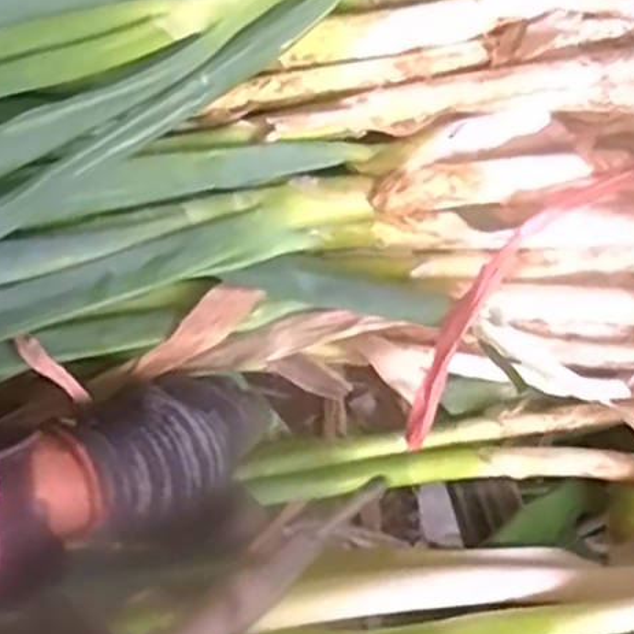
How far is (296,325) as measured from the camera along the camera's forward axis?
0.501 meters

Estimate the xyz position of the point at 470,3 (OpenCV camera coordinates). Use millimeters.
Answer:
(84, -172, 489)

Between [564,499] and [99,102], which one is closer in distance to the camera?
[99,102]

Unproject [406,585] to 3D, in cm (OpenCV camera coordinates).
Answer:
(4.8, 14.5, 48.5)

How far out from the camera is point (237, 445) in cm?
47.2

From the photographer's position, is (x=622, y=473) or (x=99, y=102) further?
(x=622, y=473)

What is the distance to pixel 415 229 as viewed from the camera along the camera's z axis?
52.2 centimetres

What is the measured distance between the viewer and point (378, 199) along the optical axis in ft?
1.623

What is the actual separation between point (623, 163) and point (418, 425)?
20.9 centimetres

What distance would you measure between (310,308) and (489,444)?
0.462 ft

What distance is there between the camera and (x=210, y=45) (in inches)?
17.45

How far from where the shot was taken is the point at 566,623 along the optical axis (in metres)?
0.464

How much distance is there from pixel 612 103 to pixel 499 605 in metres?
0.290

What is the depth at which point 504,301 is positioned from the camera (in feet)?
1.719

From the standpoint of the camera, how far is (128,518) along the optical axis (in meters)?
0.422

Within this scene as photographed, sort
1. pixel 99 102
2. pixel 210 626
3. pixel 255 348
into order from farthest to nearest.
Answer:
pixel 255 348 → pixel 99 102 → pixel 210 626

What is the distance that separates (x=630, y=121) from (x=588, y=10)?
7.3cm

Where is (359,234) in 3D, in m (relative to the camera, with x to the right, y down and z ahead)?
(0.024, -0.047, 0.511)

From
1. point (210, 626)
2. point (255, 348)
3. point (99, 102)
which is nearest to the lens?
point (210, 626)

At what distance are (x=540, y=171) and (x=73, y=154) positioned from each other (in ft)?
0.888

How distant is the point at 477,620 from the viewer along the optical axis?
46.6 centimetres

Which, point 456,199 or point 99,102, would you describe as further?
point 456,199

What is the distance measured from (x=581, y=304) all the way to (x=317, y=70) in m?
0.207
